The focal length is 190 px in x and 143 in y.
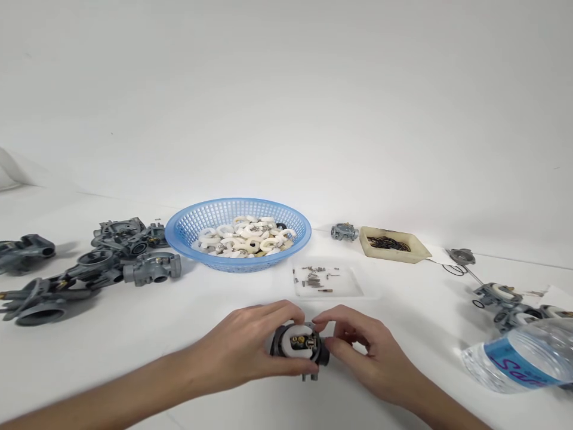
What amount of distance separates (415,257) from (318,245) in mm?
262

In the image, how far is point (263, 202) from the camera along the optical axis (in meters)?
0.525

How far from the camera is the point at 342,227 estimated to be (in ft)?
1.721

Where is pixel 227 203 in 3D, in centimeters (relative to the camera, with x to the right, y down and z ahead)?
(-15.3, -3.9, 51.0)

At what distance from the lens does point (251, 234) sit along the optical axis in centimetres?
43.1

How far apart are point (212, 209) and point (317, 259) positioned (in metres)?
0.307

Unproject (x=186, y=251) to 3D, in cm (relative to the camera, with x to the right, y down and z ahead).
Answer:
(-15.9, 7.8, 32.0)

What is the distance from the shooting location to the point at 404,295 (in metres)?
0.375

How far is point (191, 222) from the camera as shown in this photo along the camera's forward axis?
437 mm

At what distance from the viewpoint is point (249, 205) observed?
529 millimetres

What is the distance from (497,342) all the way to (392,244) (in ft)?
1.058

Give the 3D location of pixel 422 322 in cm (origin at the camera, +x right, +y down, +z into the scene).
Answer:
(25.3, 26.5, 31.8)

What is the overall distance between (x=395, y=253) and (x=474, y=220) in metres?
0.625

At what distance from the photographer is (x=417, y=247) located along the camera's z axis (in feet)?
1.687

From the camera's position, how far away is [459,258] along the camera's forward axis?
0.509 m

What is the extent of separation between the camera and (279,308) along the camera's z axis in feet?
0.746
